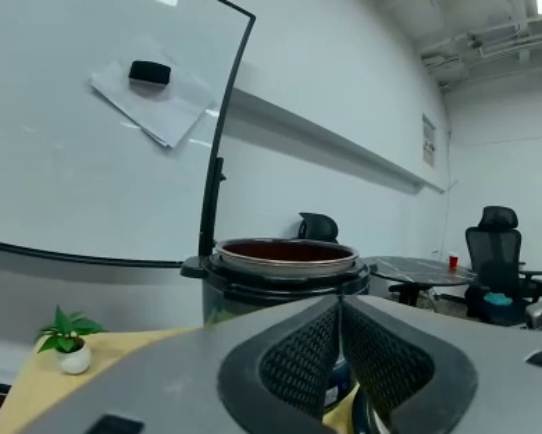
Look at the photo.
### Depth reading at the spot at pixel (484, 53)?
112 cm

### What's the depth to the spot at pixel (267, 192)?
104 cm

### Checking: how far is the spot at pixel (345, 219) from my camera right now?
133 cm

### Figure out whether the spot at pixel (175, 273) or the spot at pixel (405, 386) is nearer the camera.
the spot at pixel (405, 386)

### Distance from the spot at pixel (175, 273) to the spot at pixel (292, 188)?
67 cm

